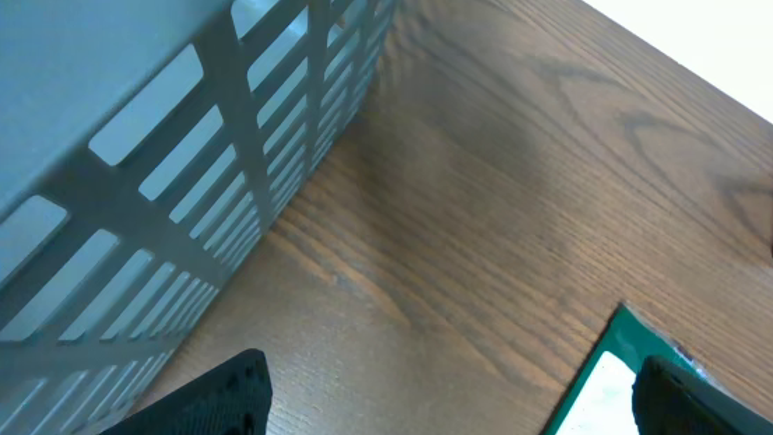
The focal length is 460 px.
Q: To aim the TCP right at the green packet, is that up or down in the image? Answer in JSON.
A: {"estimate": "down"}
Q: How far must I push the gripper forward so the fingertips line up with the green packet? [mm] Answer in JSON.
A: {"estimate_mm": 152}
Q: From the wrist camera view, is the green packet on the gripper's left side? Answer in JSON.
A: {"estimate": false}
